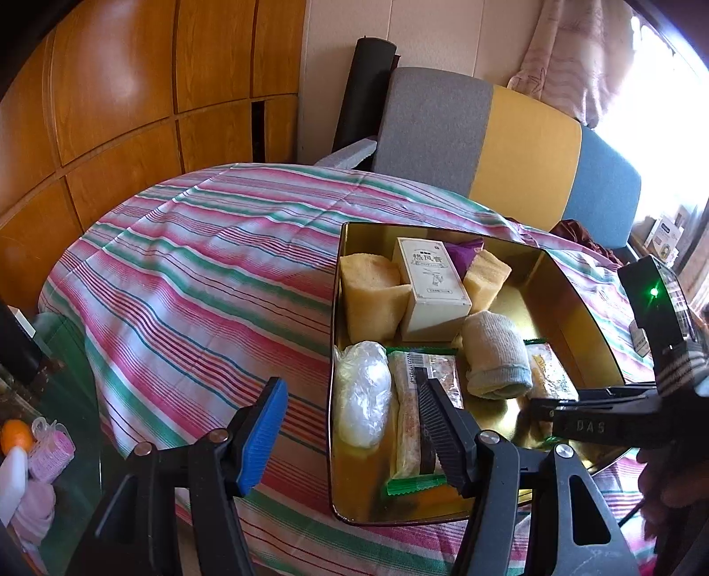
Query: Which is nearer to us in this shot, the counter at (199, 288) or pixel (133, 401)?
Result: pixel (133, 401)
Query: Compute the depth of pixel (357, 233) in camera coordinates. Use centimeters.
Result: approximately 28.8 centimeters
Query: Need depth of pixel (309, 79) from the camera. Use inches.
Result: approximately 37.6 inches
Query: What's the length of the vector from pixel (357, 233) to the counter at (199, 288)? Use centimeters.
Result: approximately 18.5 centimeters
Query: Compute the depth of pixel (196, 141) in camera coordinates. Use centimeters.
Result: approximately 63.8 centimeters
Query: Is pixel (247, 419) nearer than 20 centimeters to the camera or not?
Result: yes
